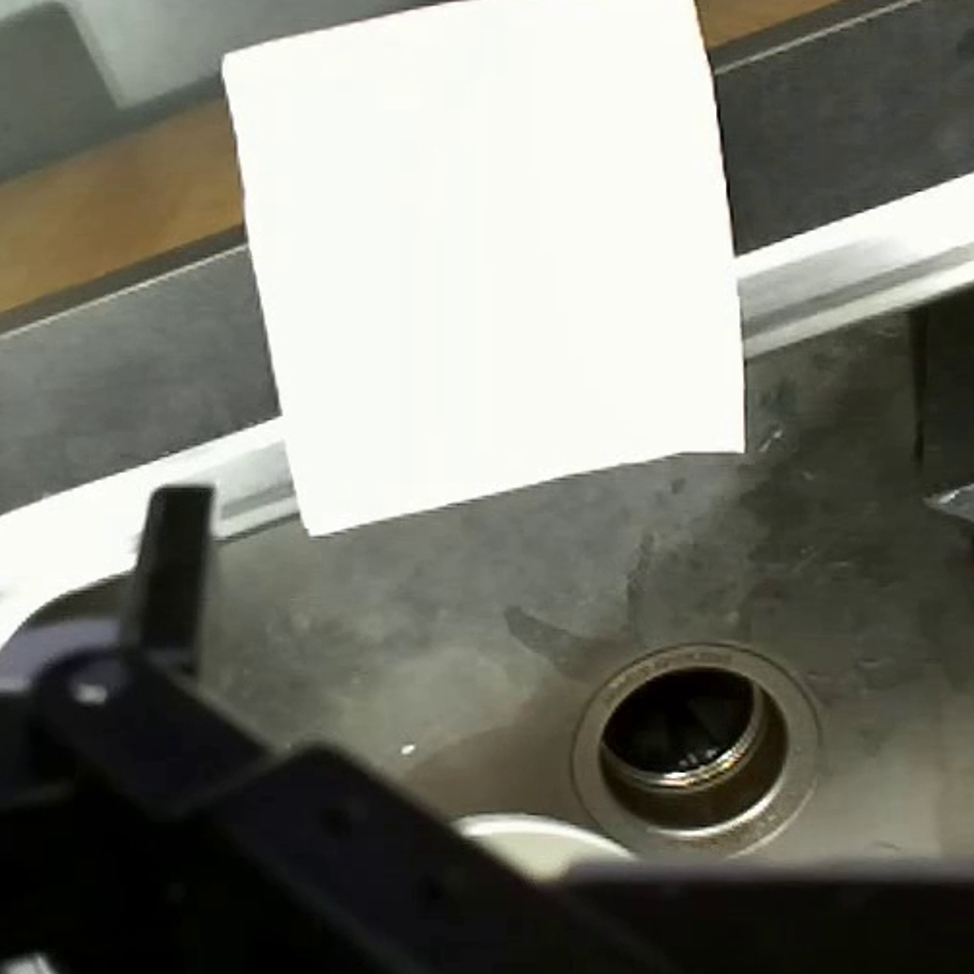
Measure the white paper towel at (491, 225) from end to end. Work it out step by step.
Physical size ~ 15.0 cm
Edges: (451, 4), (539, 482)
Apparent size = sqrt((539 - 451)**2 + (482 - 4)**2) = 486 px
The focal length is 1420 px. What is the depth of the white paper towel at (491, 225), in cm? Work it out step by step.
Depth = focal length * physical size / apparent size = 1420 * 15.0 / 486 = 43.8 cm
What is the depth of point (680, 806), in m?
0.681
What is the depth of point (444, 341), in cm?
43.8
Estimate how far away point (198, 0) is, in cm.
120.3
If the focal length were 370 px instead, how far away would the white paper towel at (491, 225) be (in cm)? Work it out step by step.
Depth = focal length * physical size / apparent size = 370 * 15.0 / 486 = 11.4 cm
